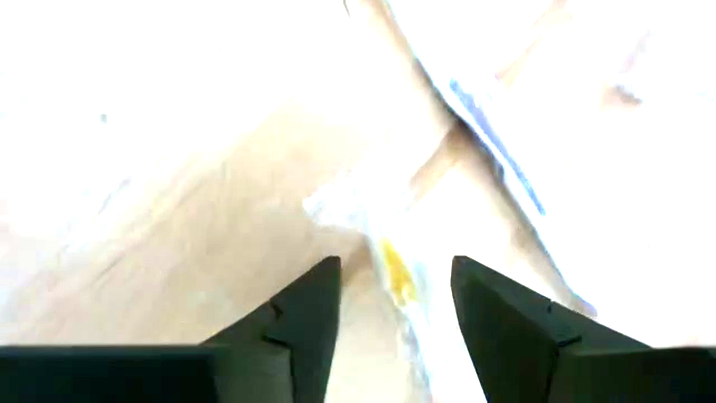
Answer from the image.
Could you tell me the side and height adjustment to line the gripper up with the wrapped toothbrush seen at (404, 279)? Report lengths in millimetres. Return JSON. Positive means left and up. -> {"left_mm": -4, "up_mm": -7}
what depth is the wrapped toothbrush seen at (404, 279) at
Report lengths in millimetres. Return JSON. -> {"value_mm": 116}
